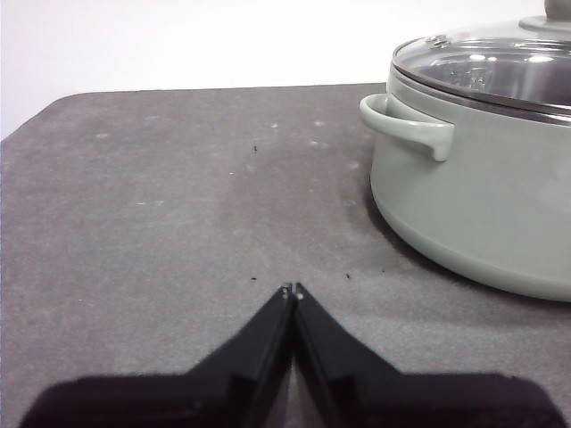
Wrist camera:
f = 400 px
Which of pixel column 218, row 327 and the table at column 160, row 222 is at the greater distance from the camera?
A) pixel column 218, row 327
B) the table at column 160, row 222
B
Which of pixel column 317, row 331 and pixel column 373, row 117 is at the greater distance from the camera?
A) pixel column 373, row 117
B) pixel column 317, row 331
A
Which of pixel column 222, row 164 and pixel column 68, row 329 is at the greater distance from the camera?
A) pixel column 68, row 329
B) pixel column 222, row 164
B
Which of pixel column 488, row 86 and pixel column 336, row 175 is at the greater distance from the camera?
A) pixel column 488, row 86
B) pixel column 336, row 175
B
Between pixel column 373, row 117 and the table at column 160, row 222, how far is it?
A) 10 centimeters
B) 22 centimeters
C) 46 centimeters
B
